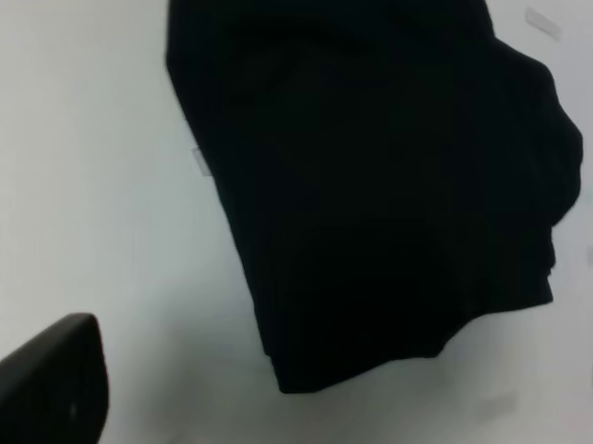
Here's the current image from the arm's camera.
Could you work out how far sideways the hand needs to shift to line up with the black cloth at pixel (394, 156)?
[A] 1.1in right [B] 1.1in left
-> A
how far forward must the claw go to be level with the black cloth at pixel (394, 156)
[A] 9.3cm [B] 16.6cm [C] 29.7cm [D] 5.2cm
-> B
